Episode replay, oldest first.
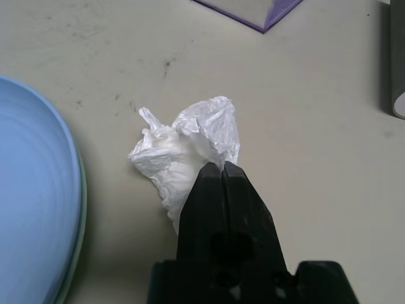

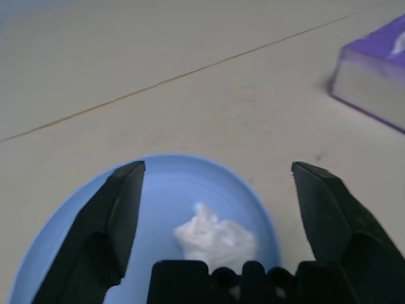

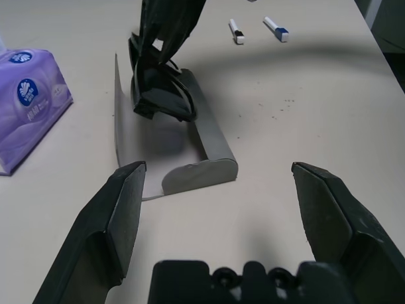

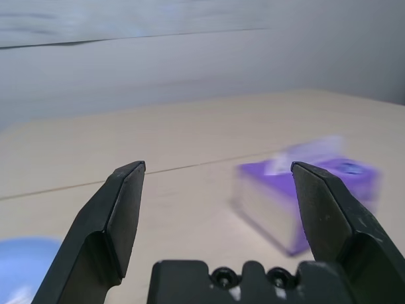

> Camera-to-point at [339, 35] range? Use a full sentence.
From the lens, the point at [339, 35] is about 135.0 centimeters away.
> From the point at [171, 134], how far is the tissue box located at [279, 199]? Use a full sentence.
The distance separating the point at [171, 134] and the tissue box located at [279, 199] is roughly 43.8 centimeters.
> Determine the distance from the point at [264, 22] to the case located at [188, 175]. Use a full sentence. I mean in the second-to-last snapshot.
The estimated distance from the case located at [188, 175] to the point at [264, 22] is 42.3 centimeters.
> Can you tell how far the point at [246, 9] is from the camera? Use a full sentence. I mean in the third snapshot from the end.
The point at [246, 9] sits 55.5 centimeters from the camera.
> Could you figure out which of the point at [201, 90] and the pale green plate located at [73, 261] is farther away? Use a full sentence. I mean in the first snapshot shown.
Seen from the camera, of the point at [201, 90] and the pale green plate located at [73, 261] the further one is the point at [201, 90].
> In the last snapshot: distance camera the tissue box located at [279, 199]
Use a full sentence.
From the lens, the tissue box located at [279, 199] is about 27.6 centimeters away.
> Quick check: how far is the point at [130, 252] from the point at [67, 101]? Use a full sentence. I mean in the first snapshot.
The direct distance between the point at [130, 252] and the point at [67, 101] works out to 12.0 centimeters.
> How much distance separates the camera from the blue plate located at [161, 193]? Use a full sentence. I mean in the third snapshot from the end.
The blue plate located at [161, 193] appears at a camera distance of 25.0 centimeters.
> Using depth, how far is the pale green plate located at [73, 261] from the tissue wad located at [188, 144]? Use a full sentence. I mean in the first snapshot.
The Euclidean distance from the pale green plate located at [73, 261] to the tissue wad located at [188, 144] measures 7.6 centimeters.
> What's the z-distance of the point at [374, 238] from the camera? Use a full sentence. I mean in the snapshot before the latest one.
From the lens, the point at [374, 238] is about 7.6 centimeters away.
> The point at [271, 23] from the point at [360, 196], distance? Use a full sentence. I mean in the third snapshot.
The vector from the point at [271, 23] to the point at [360, 196] has a length of 37.7 centimeters.
